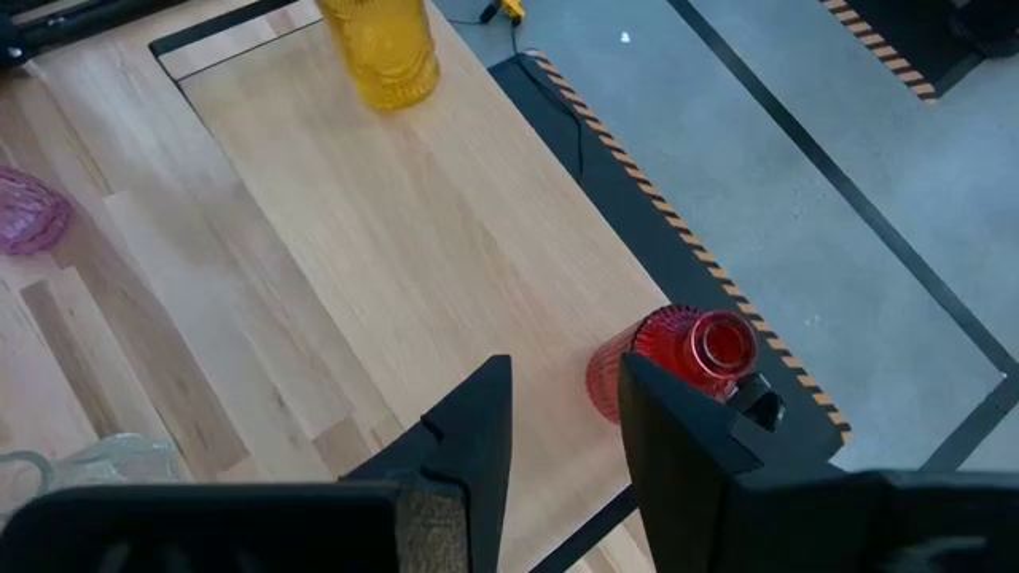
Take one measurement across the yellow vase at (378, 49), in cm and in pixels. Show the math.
True size ~ 6.4 cm
Endpoints: (343, 58), (431, 36)
Apparent size = sqrt((431 - 343)**2 + (58 - 36)**2) = 91 px
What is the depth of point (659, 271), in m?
1.458
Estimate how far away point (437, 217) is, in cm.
35.7
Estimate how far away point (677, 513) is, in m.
0.075
